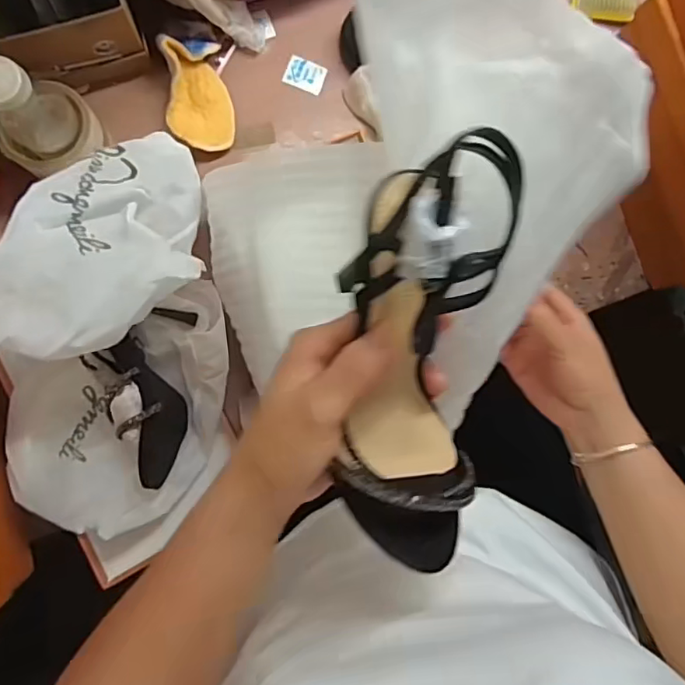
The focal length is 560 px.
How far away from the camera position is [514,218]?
261mm

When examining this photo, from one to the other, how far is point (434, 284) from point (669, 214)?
0.475 metres

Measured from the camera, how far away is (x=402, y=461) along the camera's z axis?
0.311m

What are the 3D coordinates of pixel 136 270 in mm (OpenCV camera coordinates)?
(-172, -66, 470)

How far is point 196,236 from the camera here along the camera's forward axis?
0.546 meters

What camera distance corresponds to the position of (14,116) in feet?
1.684

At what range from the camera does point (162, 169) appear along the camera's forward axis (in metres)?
0.514

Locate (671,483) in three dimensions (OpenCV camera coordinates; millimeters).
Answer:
(240, 97, 424)

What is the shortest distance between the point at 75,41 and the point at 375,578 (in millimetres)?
551

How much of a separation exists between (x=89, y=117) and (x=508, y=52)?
448 mm

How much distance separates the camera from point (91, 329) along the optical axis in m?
0.454

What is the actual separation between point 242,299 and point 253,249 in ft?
0.204

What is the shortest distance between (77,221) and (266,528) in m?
0.322

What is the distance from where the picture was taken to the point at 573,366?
44.8 centimetres

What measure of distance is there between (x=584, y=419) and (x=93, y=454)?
0.462m

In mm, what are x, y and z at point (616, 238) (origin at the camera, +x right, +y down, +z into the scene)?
(337, -135, 673)

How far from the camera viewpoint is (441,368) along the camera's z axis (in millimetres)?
320

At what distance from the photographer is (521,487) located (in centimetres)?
80.0
